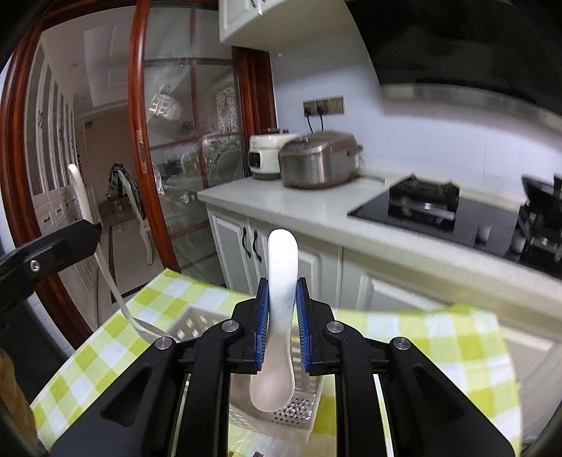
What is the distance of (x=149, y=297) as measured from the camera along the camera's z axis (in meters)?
0.434

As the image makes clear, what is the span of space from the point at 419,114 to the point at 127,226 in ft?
14.503

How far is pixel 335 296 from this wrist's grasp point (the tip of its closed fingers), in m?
0.513

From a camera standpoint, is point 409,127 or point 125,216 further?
point 125,216

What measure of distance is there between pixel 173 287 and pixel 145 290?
8.2 centimetres

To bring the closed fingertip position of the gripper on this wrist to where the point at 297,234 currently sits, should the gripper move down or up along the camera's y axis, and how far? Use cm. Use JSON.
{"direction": "up", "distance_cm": 3.1}

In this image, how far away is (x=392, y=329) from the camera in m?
0.308

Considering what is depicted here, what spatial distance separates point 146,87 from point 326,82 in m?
0.933

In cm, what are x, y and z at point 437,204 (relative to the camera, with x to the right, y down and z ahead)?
(42.3, -7.7, 48.0)

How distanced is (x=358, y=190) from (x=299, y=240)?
1.038 ft

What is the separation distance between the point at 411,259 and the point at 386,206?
0.237m

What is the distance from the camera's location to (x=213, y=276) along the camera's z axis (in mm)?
1412

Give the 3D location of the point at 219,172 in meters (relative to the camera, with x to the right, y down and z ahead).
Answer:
(-0.389, -0.365, 1.255)

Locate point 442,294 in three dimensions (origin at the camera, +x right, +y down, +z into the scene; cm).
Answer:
(32.7, 12.7, 34.2)

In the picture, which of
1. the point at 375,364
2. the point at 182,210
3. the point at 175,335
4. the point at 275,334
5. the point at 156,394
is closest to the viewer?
the point at 156,394

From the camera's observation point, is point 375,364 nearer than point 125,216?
Yes

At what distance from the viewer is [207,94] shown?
1033 mm

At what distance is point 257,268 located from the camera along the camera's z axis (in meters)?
0.865

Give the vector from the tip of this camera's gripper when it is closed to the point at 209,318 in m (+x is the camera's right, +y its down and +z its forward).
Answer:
(-0.077, 0.053, 0.075)

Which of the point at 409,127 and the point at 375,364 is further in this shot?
the point at 409,127

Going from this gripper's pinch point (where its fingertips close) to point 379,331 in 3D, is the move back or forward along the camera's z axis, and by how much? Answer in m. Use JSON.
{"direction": "forward", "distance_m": 0.181}

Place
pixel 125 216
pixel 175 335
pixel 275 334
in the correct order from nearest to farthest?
pixel 275 334 < pixel 175 335 < pixel 125 216

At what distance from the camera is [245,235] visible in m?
0.834

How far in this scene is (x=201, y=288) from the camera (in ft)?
1.528

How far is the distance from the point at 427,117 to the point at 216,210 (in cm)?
101.7

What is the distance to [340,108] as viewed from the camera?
3.034 feet

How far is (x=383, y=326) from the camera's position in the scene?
1.041 ft
